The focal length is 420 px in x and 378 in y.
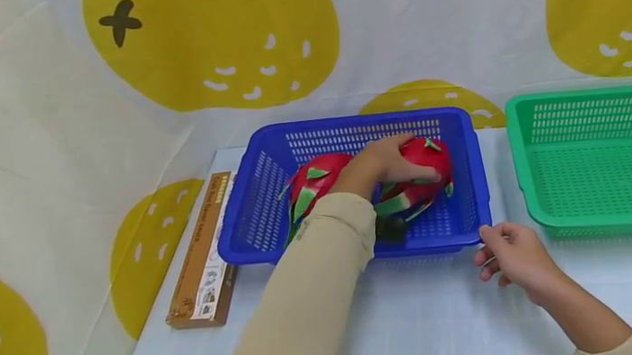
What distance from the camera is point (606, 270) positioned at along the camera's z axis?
1.633ft

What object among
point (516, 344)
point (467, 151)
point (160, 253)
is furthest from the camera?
point (160, 253)

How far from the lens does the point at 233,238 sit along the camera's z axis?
582 millimetres

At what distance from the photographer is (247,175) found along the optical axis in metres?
0.645

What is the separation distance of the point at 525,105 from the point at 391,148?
26.3cm

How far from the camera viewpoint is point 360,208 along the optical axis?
418 millimetres

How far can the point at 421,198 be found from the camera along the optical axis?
570 millimetres

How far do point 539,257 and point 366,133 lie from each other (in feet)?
1.164

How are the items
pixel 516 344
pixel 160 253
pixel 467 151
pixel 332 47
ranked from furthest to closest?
pixel 160 253 → pixel 332 47 → pixel 467 151 → pixel 516 344

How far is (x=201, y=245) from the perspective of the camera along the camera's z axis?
68.0cm

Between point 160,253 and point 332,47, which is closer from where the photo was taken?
point 332,47

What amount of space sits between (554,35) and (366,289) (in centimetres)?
49.2

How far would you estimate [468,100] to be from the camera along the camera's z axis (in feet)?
2.193

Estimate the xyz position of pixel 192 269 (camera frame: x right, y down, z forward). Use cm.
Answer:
(-16.7, 14.4, 65.7)

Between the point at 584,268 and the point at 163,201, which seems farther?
the point at 163,201

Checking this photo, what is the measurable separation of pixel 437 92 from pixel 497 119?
0.122m

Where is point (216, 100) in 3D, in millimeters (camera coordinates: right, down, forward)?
(-163, -146, 765)

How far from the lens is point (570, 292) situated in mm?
361

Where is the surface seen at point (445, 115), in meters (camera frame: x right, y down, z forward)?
(0.202, -0.110, 0.629)

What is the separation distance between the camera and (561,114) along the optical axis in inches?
23.68

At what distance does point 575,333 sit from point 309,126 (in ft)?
1.634

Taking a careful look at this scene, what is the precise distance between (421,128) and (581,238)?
303 mm
